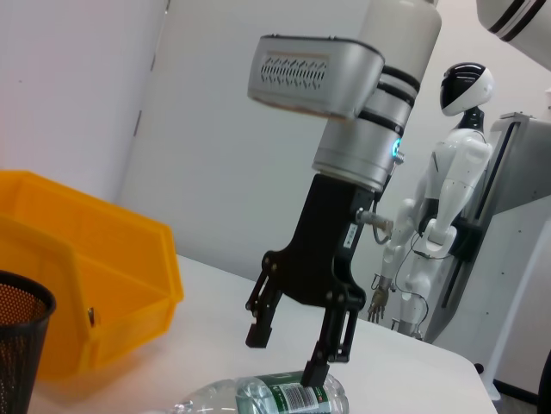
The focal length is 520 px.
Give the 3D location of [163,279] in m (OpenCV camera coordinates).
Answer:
(-0.104, 0.069, 0.511)

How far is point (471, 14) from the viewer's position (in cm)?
259.4

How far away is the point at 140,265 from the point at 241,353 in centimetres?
15.3

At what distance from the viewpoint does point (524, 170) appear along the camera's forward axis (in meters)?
1.909

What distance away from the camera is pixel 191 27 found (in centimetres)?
83.3

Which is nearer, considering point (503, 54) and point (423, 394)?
point (423, 394)

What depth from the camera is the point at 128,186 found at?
0.883 m

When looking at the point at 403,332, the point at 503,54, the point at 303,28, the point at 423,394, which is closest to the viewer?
the point at 423,394

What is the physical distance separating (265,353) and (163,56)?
506 mm

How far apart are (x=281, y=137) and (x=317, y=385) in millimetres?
503

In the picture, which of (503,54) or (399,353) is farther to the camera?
(503,54)

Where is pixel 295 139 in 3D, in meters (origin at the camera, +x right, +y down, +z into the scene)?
(0.042, -0.112, 0.835)

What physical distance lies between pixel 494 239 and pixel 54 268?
186.5cm

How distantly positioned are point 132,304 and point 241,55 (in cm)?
46.4

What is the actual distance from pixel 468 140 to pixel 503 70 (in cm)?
97.7

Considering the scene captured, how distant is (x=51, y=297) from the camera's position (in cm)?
32.7

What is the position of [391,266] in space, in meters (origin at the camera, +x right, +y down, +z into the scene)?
(0.564, 0.263, 2.440)

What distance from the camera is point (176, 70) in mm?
845

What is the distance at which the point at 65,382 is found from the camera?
0.433 meters

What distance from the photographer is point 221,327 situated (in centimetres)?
62.8

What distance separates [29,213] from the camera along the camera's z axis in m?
0.553

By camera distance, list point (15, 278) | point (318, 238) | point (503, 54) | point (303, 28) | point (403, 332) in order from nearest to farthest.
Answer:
point (15, 278) → point (318, 238) → point (303, 28) → point (403, 332) → point (503, 54)
